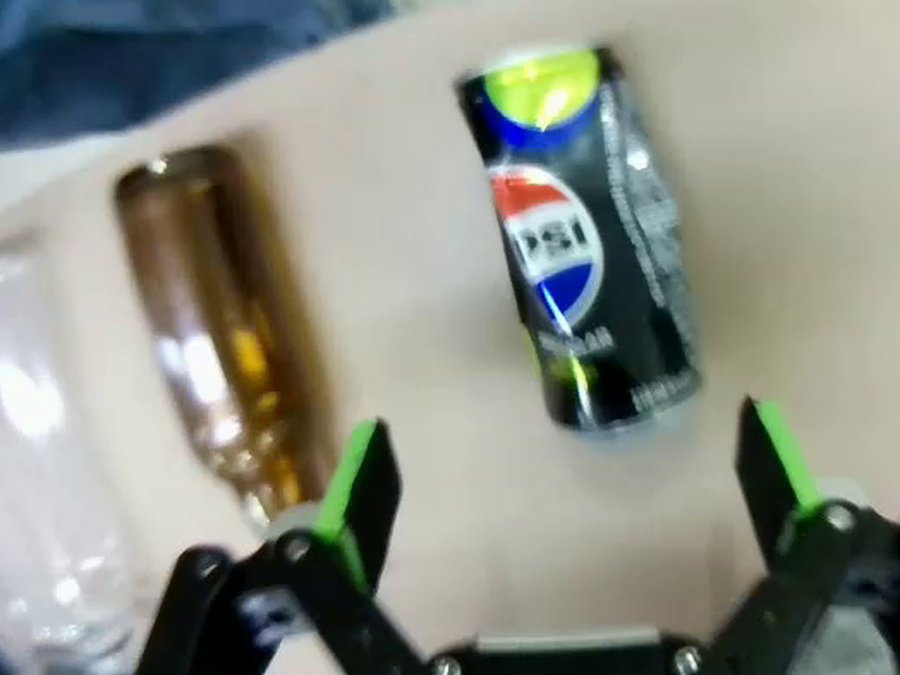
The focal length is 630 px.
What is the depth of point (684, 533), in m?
0.235
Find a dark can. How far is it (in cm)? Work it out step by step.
Pixel: (584, 203)
Endpoints: (538, 49), (642, 420)
Span in pixels = √((642 - 538)² + (420 - 49)²) = 385 px
Actual span ≈ 11.1 cm
Distance from the camera = focal length · actual span / span in pixels = 630 · 11.1 / 385 = 18.2 cm
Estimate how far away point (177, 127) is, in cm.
23.0
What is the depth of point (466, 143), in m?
0.217
